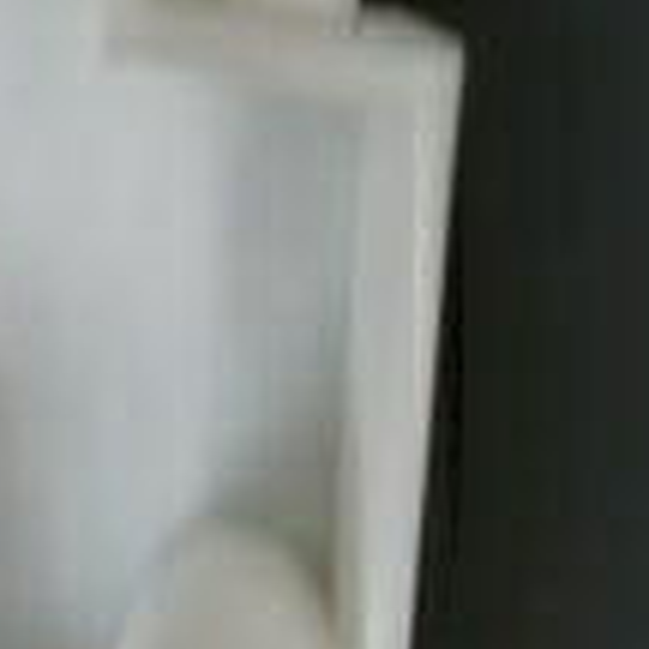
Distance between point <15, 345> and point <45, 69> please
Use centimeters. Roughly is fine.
2

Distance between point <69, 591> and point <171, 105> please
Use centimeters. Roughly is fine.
4

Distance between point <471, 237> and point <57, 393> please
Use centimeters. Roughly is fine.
6

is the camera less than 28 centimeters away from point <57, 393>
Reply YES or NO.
YES

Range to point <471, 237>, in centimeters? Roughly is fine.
13

